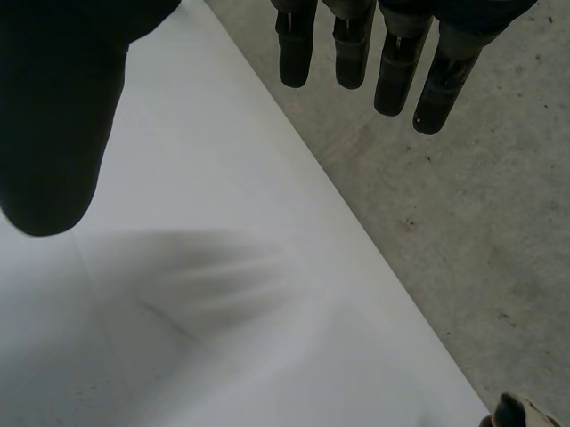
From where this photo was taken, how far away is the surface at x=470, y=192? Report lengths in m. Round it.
Somewhere near 0.58 meters.
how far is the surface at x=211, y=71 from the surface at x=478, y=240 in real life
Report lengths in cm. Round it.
That's roughly 51 centimeters.
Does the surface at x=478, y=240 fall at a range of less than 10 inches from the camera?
no
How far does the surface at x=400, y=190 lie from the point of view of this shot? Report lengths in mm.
638 millimeters.
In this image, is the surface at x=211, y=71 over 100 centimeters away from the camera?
no
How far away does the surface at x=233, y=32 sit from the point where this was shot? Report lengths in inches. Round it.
Depth: 33 inches.
